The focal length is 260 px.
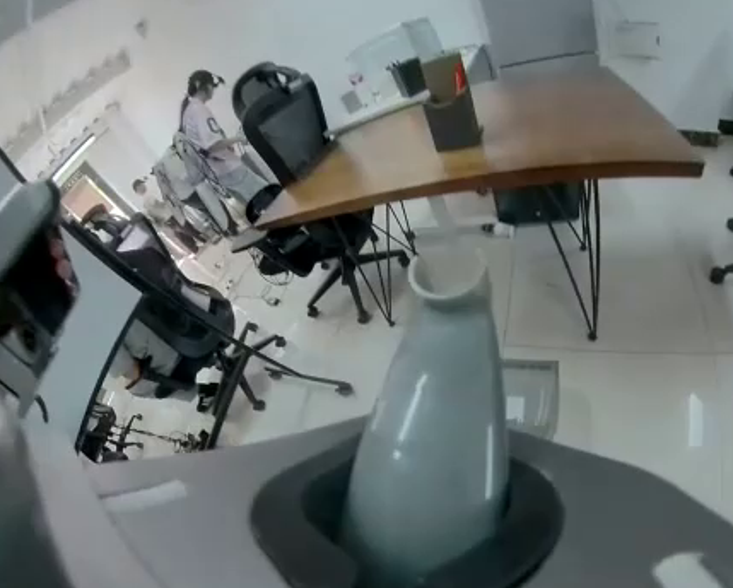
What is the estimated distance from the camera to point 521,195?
103.0cm

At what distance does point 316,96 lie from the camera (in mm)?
947

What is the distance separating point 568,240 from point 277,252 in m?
1.311

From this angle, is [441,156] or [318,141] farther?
[318,141]

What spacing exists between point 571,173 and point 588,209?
452 mm

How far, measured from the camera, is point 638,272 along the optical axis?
2.275ft

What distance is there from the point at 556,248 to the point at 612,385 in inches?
25.86

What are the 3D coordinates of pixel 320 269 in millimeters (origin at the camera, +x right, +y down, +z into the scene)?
(-326, -172, 1831)

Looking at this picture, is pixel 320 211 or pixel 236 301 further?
pixel 236 301

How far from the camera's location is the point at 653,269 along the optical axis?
657mm

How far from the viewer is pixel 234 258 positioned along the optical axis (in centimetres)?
281.6

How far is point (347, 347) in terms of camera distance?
4.269 ft

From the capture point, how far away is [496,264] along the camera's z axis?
3.640 feet

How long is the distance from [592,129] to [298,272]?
43.83 inches

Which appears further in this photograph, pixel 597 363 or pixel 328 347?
pixel 328 347

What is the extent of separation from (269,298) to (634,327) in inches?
84.86

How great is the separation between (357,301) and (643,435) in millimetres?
1290

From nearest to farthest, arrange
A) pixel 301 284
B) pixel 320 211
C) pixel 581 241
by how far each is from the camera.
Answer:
pixel 320 211 < pixel 581 241 < pixel 301 284

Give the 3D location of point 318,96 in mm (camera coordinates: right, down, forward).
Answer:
(-239, -838, 959)

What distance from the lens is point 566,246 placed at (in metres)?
0.943

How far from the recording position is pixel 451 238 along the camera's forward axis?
1.345 m

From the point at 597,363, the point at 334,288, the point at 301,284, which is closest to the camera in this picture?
the point at 597,363

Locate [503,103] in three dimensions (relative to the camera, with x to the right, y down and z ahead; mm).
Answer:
(310, -464, 472)
